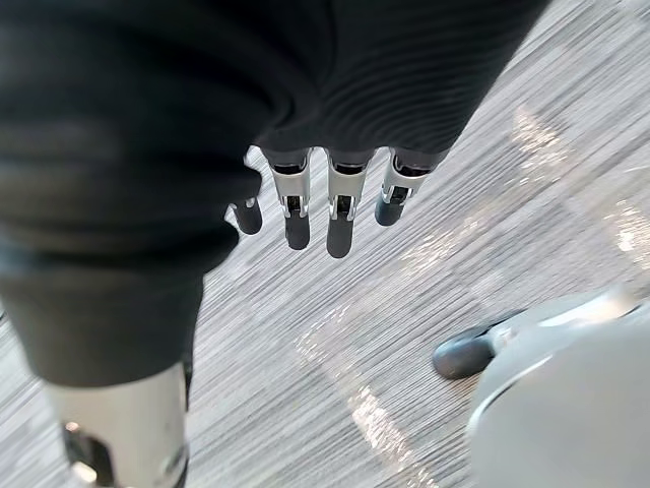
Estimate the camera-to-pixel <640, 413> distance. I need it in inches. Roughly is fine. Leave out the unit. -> 5
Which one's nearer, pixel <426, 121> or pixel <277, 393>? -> pixel <426, 121>
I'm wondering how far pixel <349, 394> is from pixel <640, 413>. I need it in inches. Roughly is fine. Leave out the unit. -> 18
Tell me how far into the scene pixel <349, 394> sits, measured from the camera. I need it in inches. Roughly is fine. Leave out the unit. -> 22
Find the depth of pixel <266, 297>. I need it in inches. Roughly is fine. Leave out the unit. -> 25
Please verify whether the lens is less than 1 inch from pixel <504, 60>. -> No.
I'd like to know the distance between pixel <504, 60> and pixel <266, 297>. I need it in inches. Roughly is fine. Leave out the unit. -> 24
